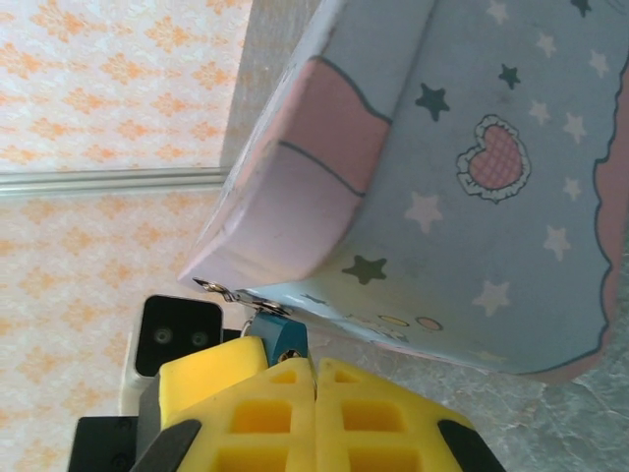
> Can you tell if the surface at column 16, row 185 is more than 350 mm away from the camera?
yes
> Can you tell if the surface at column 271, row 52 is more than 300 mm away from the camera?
yes
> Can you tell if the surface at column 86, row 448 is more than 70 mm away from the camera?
yes
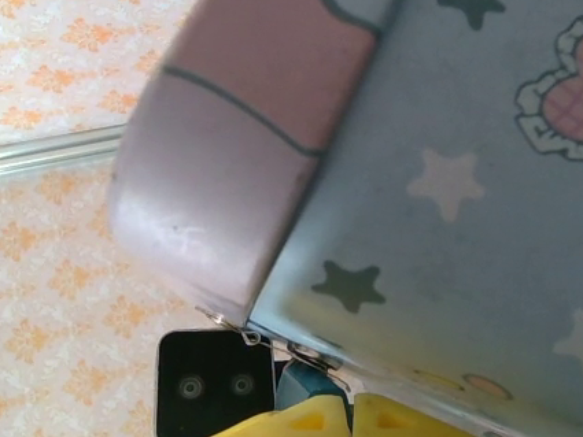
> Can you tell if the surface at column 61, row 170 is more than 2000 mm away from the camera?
no
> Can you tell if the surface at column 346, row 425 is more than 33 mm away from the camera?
yes
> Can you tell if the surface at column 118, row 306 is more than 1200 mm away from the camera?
no
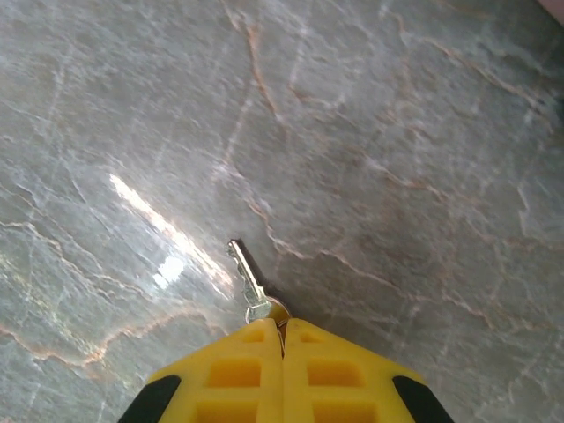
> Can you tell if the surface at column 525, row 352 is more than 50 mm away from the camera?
yes
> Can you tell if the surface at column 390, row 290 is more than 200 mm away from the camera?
no
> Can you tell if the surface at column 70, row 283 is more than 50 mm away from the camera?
yes
